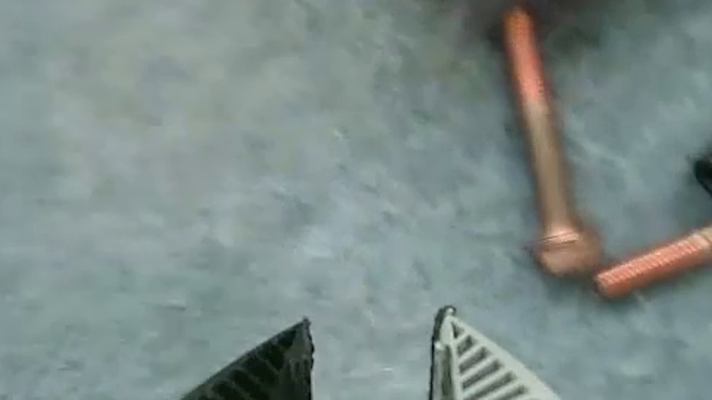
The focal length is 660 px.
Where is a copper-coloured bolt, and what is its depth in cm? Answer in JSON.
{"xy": [566, 249], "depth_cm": 17.8}
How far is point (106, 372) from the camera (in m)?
0.208
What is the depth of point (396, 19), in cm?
19.5
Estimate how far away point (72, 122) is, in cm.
21.0
